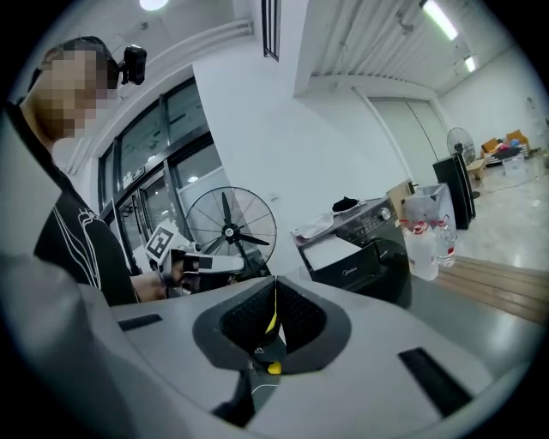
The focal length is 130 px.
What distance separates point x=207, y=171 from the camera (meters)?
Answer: 1.75 m
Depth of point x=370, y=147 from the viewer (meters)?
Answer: 1.38 m
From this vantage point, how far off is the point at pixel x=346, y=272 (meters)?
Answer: 0.35 m
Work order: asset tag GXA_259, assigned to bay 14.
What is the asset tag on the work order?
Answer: GXA_259
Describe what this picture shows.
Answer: A wide-angle view from a gripper shows a person in dark clothing on the left holding a device with a square black-and-white marker, with a large fan, a dark Midea appliance and clear bottles in a white-walled room.
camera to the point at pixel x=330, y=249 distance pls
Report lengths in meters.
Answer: 0.49 m
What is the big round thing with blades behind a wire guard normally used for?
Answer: Moving air to cool people
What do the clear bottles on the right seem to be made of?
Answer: They seem to be made of clear plastic.
